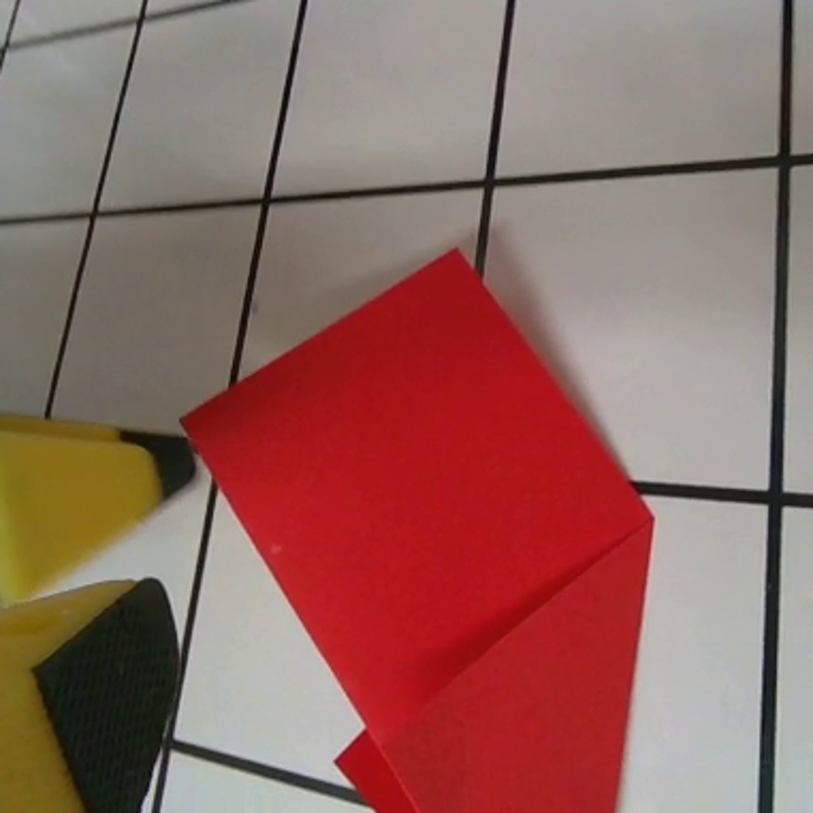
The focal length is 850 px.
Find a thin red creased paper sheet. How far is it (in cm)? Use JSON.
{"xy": [451, 534], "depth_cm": 24.2}
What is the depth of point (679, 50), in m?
0.28
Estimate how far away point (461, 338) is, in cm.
26.2
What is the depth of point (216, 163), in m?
0.35
